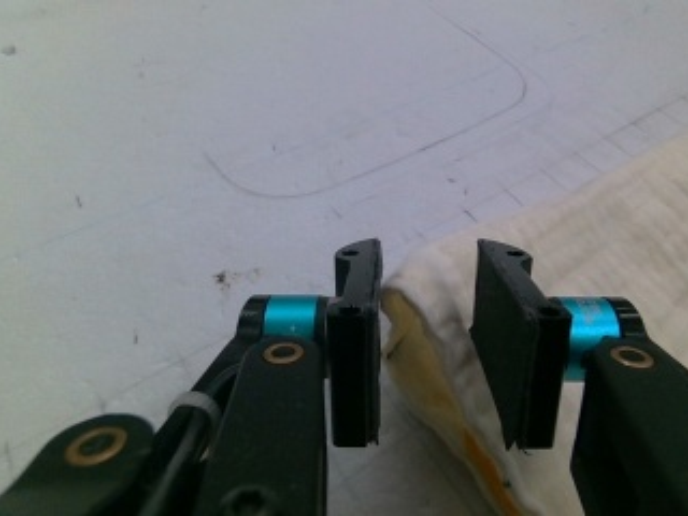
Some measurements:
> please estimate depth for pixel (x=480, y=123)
18.7 cm from the camera.
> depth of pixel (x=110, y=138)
Estimated at 17.5 cm.
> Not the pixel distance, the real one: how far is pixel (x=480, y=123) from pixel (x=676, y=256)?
Around 8.7 cm, point to point.
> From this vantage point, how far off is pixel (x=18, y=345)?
Approximately 12.5 cm.
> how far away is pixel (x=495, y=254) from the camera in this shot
I'd say 9.3 cm.
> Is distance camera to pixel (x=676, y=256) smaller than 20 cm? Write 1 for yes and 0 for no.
1
